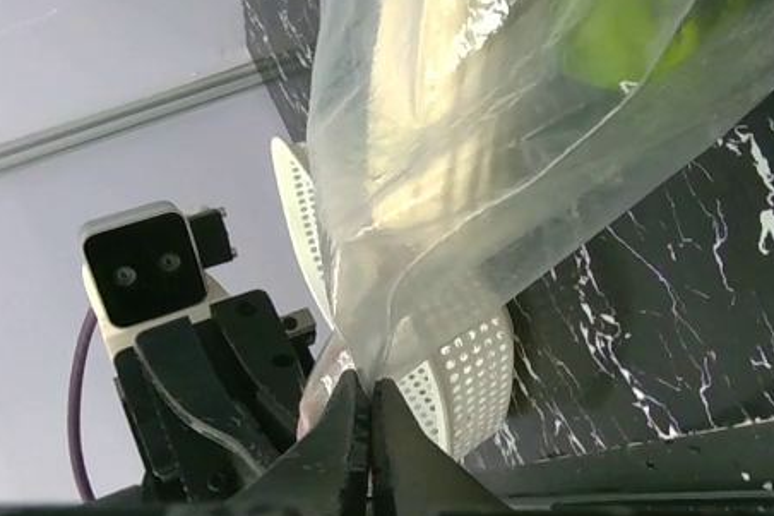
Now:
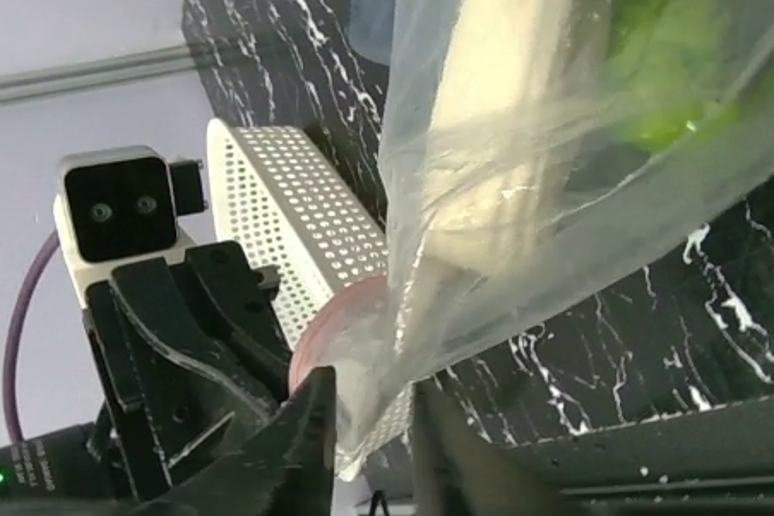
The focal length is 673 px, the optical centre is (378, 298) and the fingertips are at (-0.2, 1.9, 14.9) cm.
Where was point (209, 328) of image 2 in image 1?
[233, 390]
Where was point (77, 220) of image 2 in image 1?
[102, 286]
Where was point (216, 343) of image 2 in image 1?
[238, 408]
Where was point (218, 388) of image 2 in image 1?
[239, 459]
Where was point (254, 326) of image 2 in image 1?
[279, 384]
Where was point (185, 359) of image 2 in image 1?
[207, 428]
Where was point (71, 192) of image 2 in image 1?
[92, 260]
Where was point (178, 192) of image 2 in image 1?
[201, 244]
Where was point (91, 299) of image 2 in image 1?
[120, 367]
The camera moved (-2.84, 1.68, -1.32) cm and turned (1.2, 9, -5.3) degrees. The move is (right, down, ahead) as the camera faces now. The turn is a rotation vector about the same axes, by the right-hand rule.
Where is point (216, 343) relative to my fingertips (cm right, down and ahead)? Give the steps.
In image 1: (238, 408)
Lens distortion: small
Corrected for the turn = (238, 408) rotated by (-1.2, -9, 5.3) degrees = (111, 409)
Disparity in x = 111 − 216 = -105 px
Pixels from centre = 111 − 378 = -267 px
Depth = (focal length × move right − pixels from centre × move ahead) ÷ disparity = (673 × (-2.84) − (-267) × (-1.32)) ÷ (-105) = (-1911.32 − 352.44) ÷ (-105) = -2263.76 ÷ (-105) = 21.6 cm
Right of the camera = (x − centre x) × depth ÷ focal length = (216 − 378) × 21.6 ÷ 673 = -5.2 cm
Down from the camera = (y − centre y) × depth ÷ focal length = (343 − 298) × 21.6 ÷ 673 = 1.4 cm
From the fingertips = (right, down, depth) − fingertips = (-5.2, 1.4, 21.6) − (-0.2, 1.9, 14.9) = (-5.0, -0.5, 6.7) cm
Between the fingers? no
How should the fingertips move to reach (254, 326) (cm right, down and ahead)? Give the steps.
In image 1: (279, 384)
Lens distortion: small
Corrected for the turn = (279, 384) rotated by (-1.2, -9, 5.3) degrees = (159, 387)
Disparity in x = 159 − 254 = -95 px
Pixels from centre = 159 − 378 = -219 px
Depth = (focal length × move right − pixels from centre × move ahead) ÷ disparity = (673 × (-2.84) − (-219) × (-1.32)) ÷ (-95) = (-1911.32 − 289.08) ÷ (-95) = -2200.4 ÷ (-95) = 23.2 cm
Right of the camera = (x − centre x) × depth ÷ focal length = (254 − 378) × 23.2 ÷ 673 = -4.3 cm
Down from the camera = (y − centre y) × depth ÷ focal length = (326 − 298) × 23.2 ÷ 673 = 1.0 cm
From the fingertips = (right, down, depth) − fingertips = (-4.3, 1.0, 23.2) − (-0.2, 1.9, 14.9) = (-4.1, -0.9, 8.3) cm
Between the fingers? no
